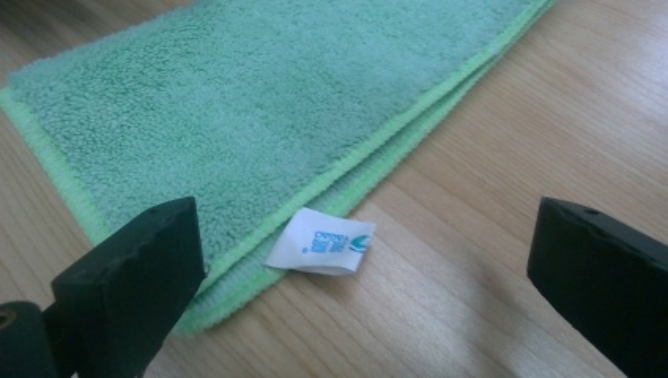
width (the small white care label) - 1.9 cm
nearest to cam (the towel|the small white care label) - the small white care label
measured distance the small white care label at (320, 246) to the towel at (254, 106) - 6.5 cm
